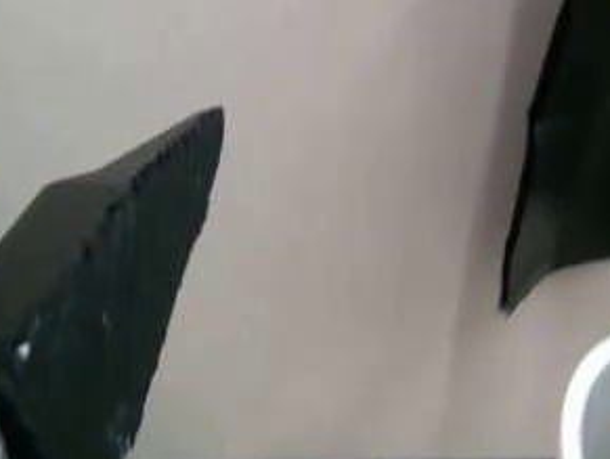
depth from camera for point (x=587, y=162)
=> Roughly 48 centimeters
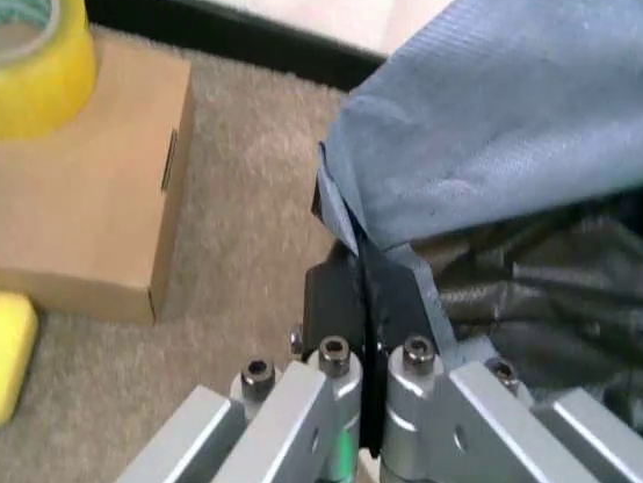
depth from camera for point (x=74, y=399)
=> Roughly 28 centimeters
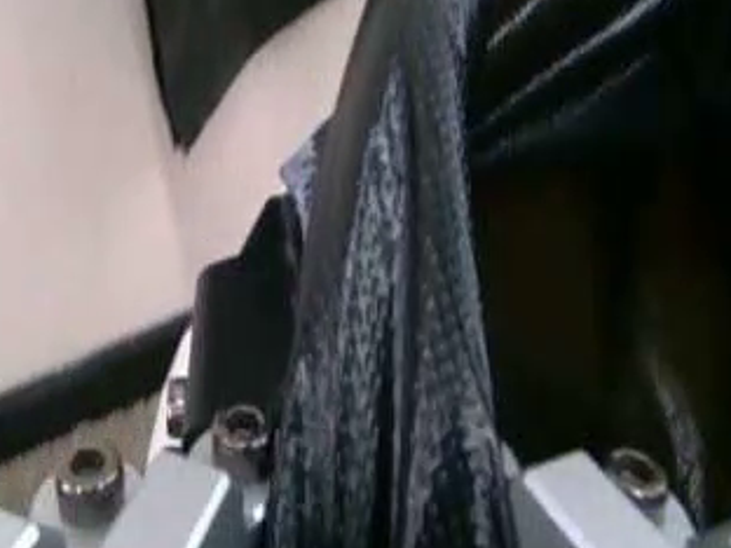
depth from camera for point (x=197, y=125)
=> Roughly 40 centimeters
